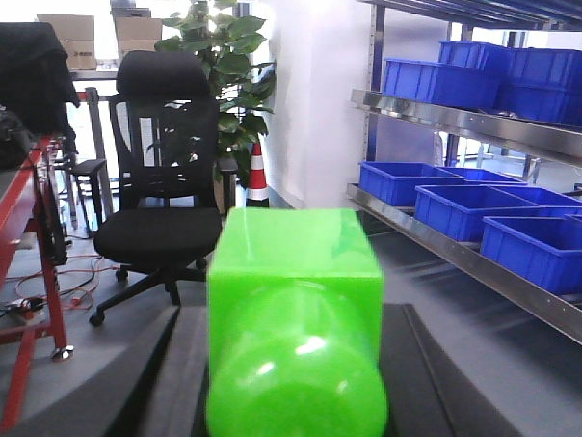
Relative to the camera, is the green block at (293, 281) farther off than the steel shelf at (466, 121)? Return a boolean.
false
The steel shelf at (466, 121) is how far from the green block at (293, 281) in feet?
6.1 ft
depth of point (169, 85)
Answer in feet.
6.7 ft
what depth is point (127, 204) at
Answer in feet.
7.0 ft
